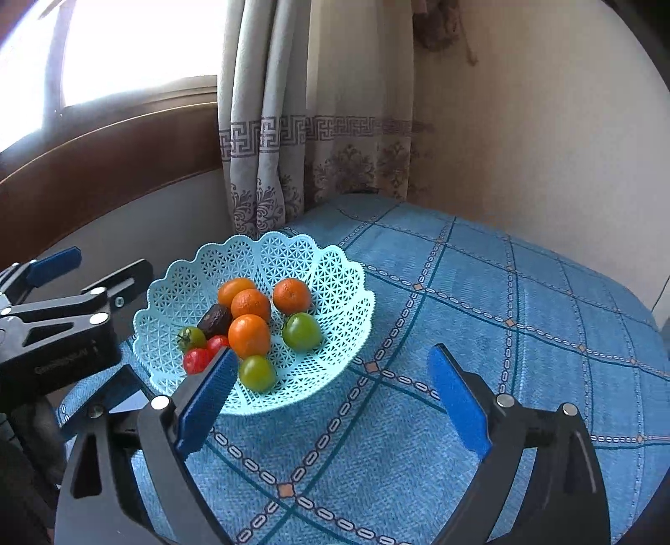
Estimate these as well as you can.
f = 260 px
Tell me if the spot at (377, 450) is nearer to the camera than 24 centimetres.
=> yep
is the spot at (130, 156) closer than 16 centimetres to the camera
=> nope
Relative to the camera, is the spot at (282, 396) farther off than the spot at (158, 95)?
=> nope
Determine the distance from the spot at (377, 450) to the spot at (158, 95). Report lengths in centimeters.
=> 56.3 centimetres
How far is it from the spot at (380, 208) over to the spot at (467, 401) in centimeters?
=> 46.6 centimetres
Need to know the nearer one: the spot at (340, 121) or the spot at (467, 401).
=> the spot at (467, 401)
